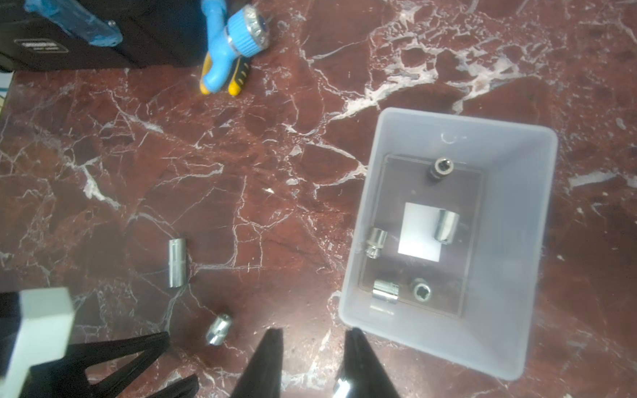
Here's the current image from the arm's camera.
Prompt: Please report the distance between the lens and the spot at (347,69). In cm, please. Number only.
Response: 26.7

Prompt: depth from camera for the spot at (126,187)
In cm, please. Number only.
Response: 30.2

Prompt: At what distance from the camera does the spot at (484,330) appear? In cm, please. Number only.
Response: 18.2

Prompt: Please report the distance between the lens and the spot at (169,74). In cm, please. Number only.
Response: 31.3

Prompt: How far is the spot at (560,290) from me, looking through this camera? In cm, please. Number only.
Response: 20.5

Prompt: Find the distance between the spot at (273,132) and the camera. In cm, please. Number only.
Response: 27.3

